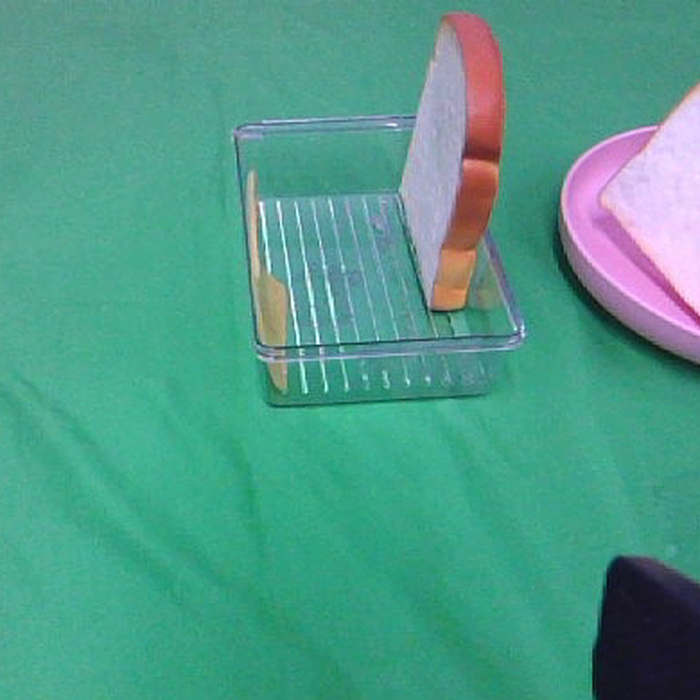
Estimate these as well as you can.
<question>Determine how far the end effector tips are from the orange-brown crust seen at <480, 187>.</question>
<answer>361 millimetres.</answer>
